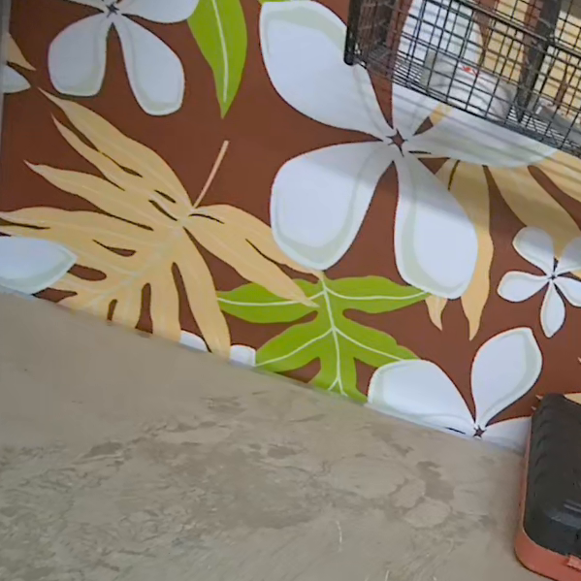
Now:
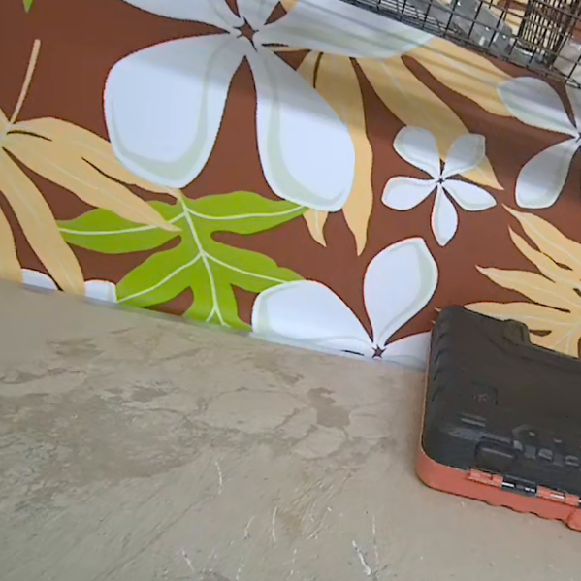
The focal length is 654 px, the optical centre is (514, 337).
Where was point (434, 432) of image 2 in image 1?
[536, 514]
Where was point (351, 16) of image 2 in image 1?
[491, 133]
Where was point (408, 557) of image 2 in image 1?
out of view
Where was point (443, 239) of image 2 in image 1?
[550, 330]
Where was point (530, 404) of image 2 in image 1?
out of view
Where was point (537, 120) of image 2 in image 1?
out of view
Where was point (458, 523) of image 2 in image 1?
out of view
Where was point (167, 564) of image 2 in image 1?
out of view
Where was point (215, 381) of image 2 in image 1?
[338, 446]
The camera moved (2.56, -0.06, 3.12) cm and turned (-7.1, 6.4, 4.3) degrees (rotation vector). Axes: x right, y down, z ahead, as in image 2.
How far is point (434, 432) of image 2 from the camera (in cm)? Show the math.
Match in image 1: (536, 514)
Lens distortion: small, but non-square pixels can throw off triangulation
Depth ≈ 45.5 cm
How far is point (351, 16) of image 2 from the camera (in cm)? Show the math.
Match in image 1: (491, 133)
Lens distortion: small, but non-square pixels can throw off triangulation
Depth ≈ 49.2 cm
